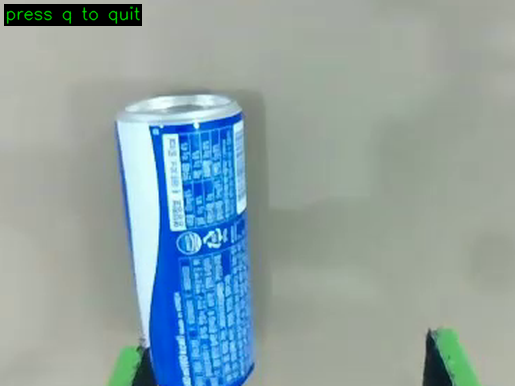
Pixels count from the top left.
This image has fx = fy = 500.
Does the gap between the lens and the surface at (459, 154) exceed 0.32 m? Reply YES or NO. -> NO.
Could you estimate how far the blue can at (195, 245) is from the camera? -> 0.194 m.
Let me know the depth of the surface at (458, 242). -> 0.234 m.
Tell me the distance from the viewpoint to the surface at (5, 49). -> 0.229 m.
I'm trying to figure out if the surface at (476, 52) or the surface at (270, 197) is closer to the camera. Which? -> The surface at (476, 52).
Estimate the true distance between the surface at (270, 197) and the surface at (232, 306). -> 0.056 m.
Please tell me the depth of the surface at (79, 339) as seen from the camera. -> 0.279 m.
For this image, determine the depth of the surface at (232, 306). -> 0.212 m.
